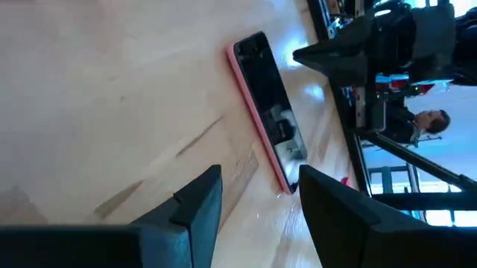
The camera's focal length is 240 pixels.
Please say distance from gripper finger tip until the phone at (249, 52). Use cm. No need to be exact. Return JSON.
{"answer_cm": 12}

